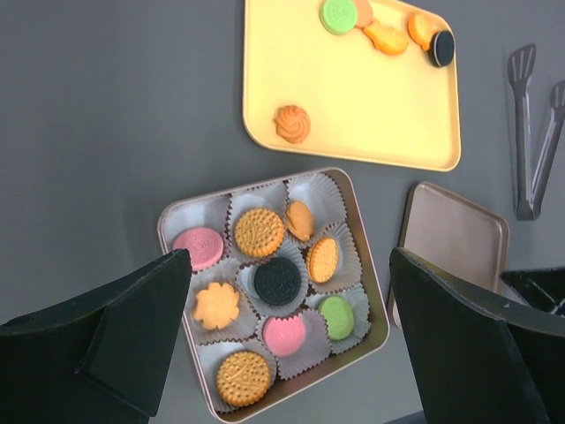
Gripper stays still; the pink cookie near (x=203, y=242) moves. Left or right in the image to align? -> right
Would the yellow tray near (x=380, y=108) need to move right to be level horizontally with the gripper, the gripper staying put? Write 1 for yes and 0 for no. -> 0
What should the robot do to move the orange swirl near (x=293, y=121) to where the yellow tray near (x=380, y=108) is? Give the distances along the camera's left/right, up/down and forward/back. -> 0.110 m to the right, 0.035 m up, 0.067 m forward
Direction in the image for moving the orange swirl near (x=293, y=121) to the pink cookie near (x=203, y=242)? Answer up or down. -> down
